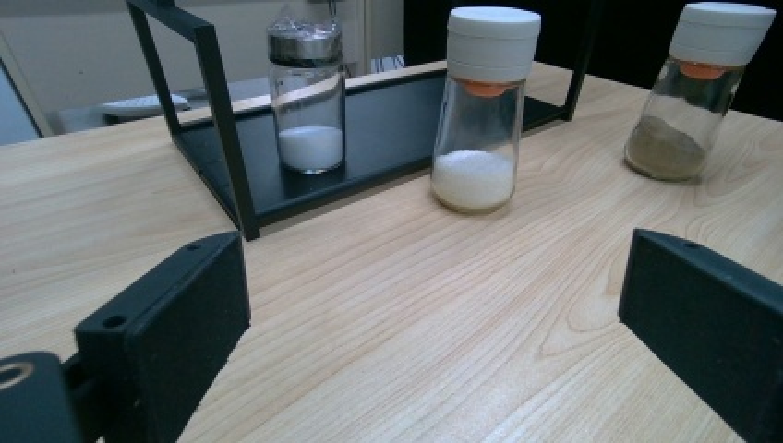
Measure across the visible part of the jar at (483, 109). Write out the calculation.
Real size ≈ 5.6 cm
Edge pixels: (444, 104), (521, 114)
Size in the image = √((521 − 444)² + (114 − 104)²) = 78 px
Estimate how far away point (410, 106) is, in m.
0.53
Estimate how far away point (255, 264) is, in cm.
27.7
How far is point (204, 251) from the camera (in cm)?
8.0
